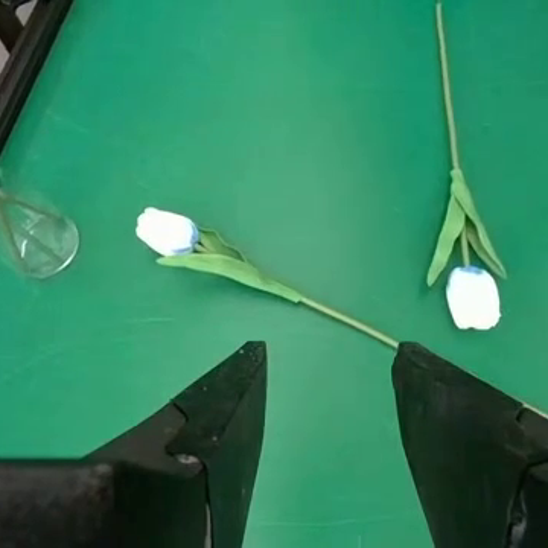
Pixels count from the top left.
Carrying the stem at (x=311, y=303) to the white tulip at (x=471, y=288) means a horizontal move to the right in the frame.
In the photo, the green leaf at (x=454, y=223) appears, relative to the stem at (x=311, y=303), more to the right.
